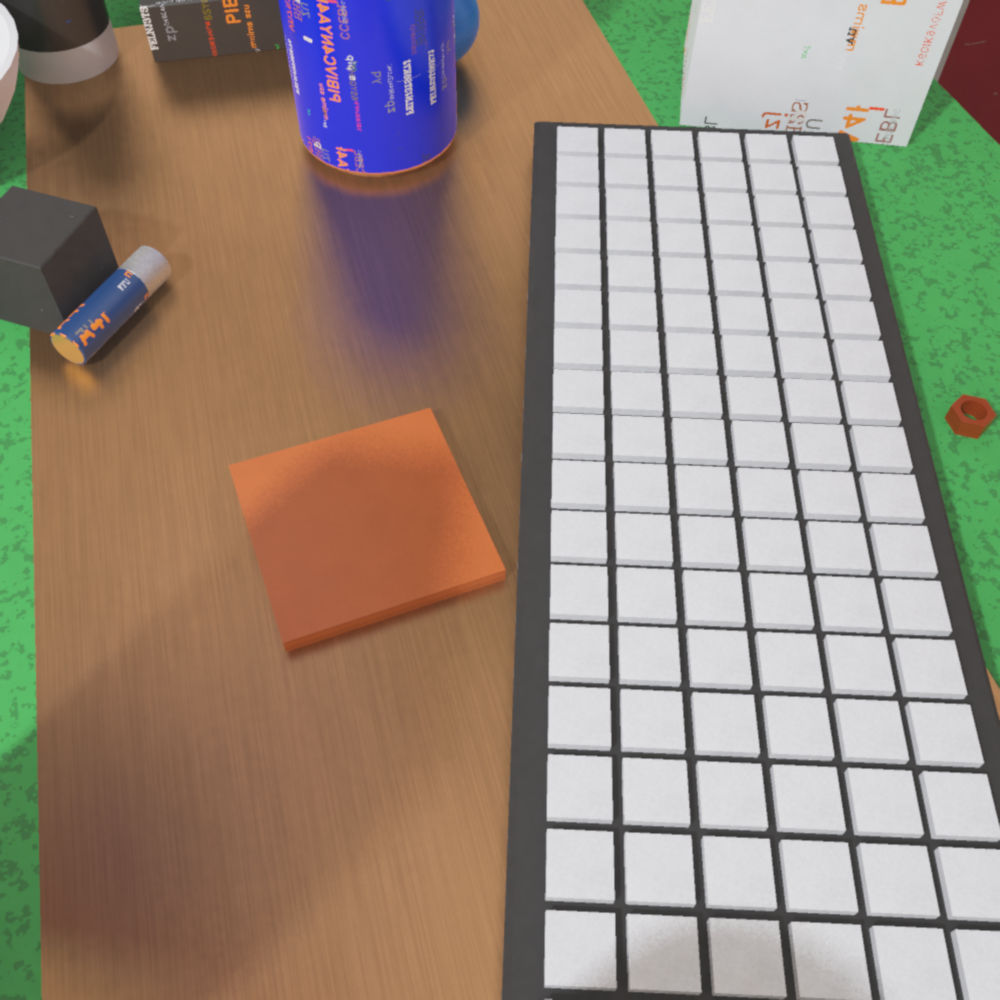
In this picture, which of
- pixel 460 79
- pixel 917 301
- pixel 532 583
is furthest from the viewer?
pixel 460 79

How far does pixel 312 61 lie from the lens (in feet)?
1.263

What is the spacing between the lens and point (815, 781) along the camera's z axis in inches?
10.23

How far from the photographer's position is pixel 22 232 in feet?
1.149

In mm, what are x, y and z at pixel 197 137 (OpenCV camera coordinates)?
(-128, -154, 438)

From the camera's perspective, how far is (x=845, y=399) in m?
0.336

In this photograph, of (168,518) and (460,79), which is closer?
(168,518)

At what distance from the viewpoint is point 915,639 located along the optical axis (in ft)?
0.931

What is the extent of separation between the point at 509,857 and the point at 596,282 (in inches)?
7.94

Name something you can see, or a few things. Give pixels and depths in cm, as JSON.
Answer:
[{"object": "keyboard", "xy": [735, 597], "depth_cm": 29.1}, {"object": "tile", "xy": [363, 527], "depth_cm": 31.7}]

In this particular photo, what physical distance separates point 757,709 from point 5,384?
0.270 meters

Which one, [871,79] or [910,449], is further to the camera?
[871,79]

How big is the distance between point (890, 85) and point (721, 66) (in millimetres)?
69

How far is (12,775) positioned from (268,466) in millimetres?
115

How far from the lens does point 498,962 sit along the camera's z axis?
250 millimetres

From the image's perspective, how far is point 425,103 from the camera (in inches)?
15.81

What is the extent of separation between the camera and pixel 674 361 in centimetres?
34.3

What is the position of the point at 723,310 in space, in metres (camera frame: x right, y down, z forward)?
(0.077, -0.066, 0.358)
